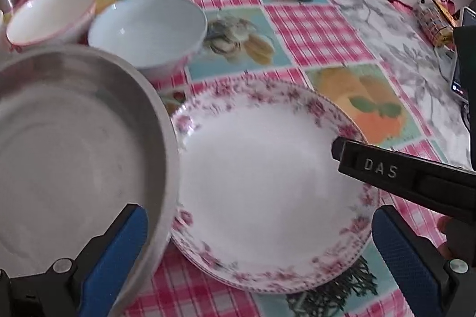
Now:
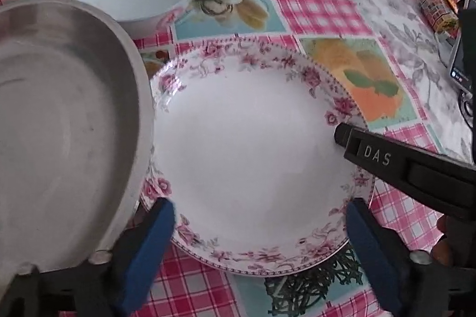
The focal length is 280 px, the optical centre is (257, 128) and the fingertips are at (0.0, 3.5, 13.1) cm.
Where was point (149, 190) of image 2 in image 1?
[174, 222]
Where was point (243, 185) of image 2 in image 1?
[261, 212]
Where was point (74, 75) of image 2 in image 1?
[99, 118]
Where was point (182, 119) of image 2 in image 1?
[200, 156]
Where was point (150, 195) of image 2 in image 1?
[175, 227]
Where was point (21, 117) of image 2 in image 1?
[51, 157]
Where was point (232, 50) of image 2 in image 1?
[240, 89]
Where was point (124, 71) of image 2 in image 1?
[146, 113]
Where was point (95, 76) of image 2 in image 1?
[119, 119]
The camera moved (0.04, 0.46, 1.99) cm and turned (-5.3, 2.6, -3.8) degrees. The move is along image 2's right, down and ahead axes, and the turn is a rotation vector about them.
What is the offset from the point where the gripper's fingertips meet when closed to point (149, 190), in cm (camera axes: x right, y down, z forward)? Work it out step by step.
Same point in image 1: (174, 222)
Lens distortion: too large to triangulate
Estimated depth ≈ 16.1 cm
Right of the camera ≈ -6.7 cm
Down from the camera ≈ 3.8 cm
Offset = (right, down, depth) − fingertips = (-6.7, 3.8, 16.1) − (0.0, 3.5, 13.1) = (-6.7, 0.3, 3.0) cm
If I closed now, would that point be between the fingertips? no
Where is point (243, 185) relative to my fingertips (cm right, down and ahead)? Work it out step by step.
Same point in image 1: (261, 212)
Lens distortion: small
Corrected for the turn = (261, 212) rotated by (5.3, -2.6, 3.8) degrees = (244, 184)
Parallax in x = 244 − 243 = 1 px, too small to triangulate
Estimated depth ≈ 19.6 cm
Right of the camera = (x − centre x) × depth ÷ focal length = (243 − 257) × 19.6 ÷ 280 = -1.0 cm
Down from the camera = (y − centre y) × depth ÷ focal length = (185 − 128) × 19.6 ÷ 280 = 4.0 cm
Offset = (right, down, depth) − fingertips = (-1.0, 4.0, 19.6) − (0.0, 3.5, 13.1) = (-1.0, 0.5, 6.5) cm
If I closed now, would that point be between the fingertips? no
